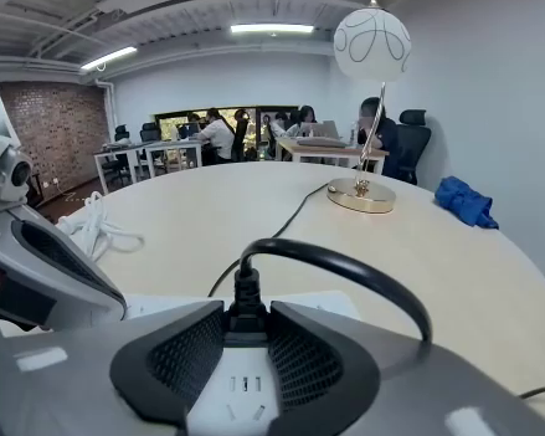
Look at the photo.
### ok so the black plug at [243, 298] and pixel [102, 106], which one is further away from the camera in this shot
Pixel [102, 106].

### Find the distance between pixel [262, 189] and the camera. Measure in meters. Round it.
0.43 m.

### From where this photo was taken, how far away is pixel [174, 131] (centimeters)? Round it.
203 cm.

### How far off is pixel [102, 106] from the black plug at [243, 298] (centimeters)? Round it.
523 cm.

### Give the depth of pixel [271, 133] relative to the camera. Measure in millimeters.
3089 mm.

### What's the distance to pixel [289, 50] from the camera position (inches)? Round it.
96 in.

